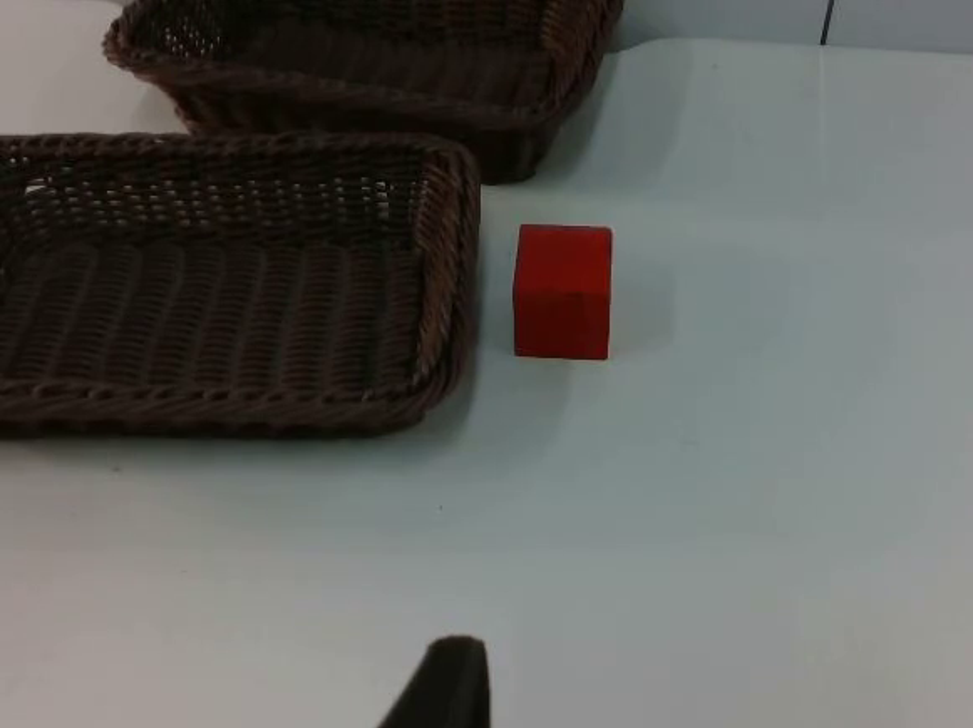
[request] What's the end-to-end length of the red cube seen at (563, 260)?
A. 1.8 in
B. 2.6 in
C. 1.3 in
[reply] B
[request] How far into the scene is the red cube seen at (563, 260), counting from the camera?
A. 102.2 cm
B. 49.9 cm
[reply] B
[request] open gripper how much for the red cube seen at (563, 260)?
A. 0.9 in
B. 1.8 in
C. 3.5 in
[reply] B
